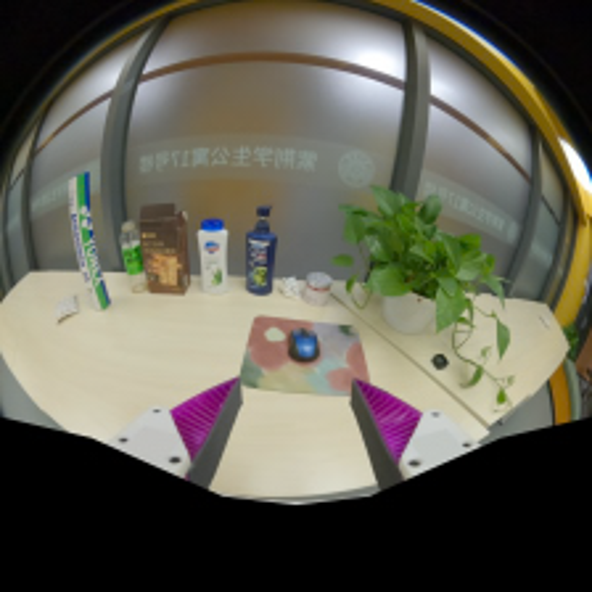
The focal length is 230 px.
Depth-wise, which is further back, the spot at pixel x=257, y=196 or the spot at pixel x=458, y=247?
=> spot at pixel x=257, y=196
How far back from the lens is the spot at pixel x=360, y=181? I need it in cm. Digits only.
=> 65.9
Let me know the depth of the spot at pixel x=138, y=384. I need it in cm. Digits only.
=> 33.9
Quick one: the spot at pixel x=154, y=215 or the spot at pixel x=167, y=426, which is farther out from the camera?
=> spot at pixel x=154, y=215
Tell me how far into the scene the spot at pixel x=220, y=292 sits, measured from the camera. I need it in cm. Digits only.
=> 61.7
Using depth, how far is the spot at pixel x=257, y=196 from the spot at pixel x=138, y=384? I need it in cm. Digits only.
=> 60.7
